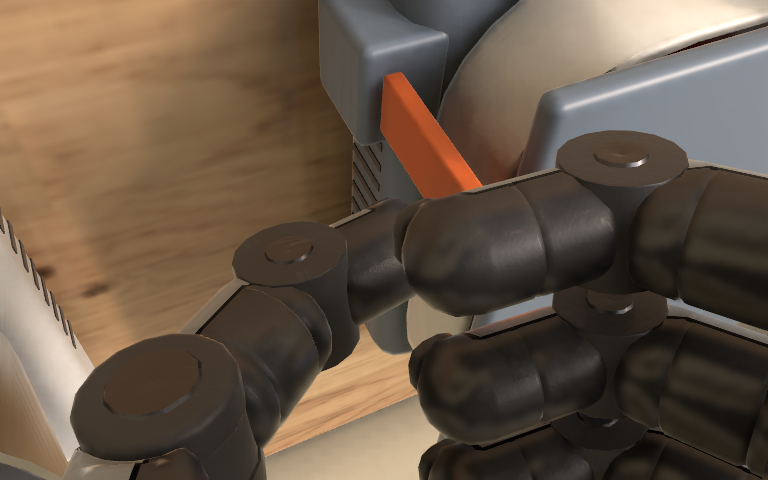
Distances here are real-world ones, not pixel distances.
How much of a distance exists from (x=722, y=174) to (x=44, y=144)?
182 millimetres

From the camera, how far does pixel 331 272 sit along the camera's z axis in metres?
0.112

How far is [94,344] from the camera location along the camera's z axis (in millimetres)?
280

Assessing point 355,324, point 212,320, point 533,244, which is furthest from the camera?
point 355,324

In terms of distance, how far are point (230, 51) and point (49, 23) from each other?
1.90 inches

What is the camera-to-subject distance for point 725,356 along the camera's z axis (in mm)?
89

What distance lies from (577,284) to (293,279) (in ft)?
0.146

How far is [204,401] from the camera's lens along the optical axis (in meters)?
0.088

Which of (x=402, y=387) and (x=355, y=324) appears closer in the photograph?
(x=355, y=324)

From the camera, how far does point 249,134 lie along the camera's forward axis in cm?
23.1

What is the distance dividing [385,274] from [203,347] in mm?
36

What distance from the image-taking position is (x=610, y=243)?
0.085 metres

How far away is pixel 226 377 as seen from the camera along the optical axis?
0.091 m

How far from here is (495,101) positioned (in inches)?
6.26

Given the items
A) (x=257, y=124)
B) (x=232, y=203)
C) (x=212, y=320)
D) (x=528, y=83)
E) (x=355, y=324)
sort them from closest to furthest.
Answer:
(x=212, y=320) < (x=355, y=324) < (x=528, y=83) < (x=257, y=124) < (x=232, y=203)

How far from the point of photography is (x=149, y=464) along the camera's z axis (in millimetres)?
80

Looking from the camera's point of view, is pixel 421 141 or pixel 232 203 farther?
pixel 232 203

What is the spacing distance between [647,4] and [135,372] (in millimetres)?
127

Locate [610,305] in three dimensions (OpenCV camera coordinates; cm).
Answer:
(3.2, 0.9, 9.9)

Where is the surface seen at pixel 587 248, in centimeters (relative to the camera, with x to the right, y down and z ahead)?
(2.4, 0.1, 8.4)

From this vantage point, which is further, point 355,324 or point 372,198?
point 372,198

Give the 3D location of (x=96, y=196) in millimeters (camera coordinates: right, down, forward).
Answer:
(-91, -14, 223)

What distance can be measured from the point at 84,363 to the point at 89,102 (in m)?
0.096
